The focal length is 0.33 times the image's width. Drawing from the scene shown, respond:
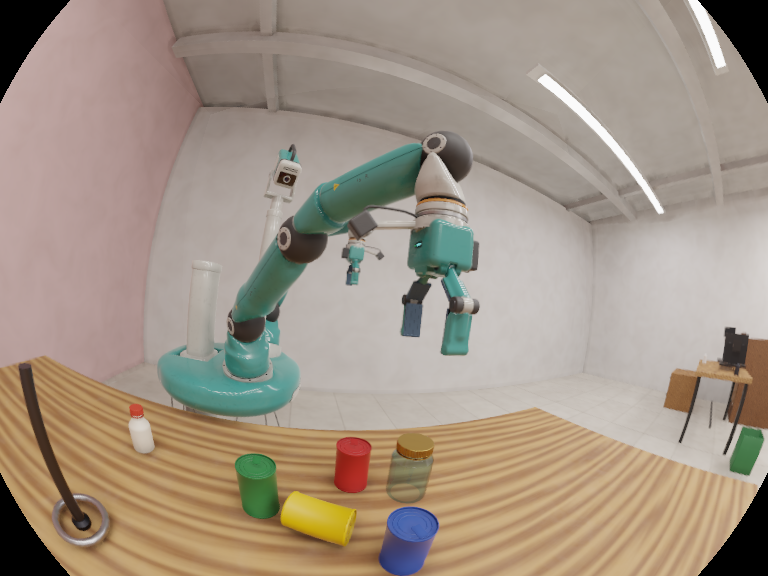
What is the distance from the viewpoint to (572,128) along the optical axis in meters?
2.269

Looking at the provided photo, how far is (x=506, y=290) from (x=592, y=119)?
2797 millimetres

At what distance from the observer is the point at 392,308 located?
3183mm

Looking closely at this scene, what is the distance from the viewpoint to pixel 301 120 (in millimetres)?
2836

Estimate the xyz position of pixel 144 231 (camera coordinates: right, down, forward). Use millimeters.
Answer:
(-2839, -670, 2048)

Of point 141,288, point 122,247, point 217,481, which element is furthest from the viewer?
point 141,288

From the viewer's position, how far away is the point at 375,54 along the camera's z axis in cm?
174.2

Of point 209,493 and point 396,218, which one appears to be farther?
point 396,218

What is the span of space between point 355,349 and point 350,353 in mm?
78

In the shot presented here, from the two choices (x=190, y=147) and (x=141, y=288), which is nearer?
(x=141, y=288)

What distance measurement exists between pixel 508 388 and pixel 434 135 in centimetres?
430.9

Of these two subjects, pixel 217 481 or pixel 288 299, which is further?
pixel 288 299

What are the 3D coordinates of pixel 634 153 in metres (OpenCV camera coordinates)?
(3.668, -1.969, 2.079)

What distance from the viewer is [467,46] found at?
160.3 cm

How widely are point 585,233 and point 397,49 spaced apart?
5500mm

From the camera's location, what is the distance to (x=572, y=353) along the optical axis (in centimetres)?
439.7

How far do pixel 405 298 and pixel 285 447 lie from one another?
0.480m

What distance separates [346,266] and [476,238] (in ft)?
6.426

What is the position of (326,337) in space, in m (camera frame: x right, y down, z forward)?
(-0.678, 0.584, 2.938)

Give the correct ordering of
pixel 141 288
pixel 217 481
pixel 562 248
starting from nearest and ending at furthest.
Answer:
1. pixel 217 481
2. pixel 141 288
3. pixel 562 248

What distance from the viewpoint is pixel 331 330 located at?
9.701 feet

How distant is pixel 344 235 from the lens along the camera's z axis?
3015mm

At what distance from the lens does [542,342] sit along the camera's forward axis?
4.043 m
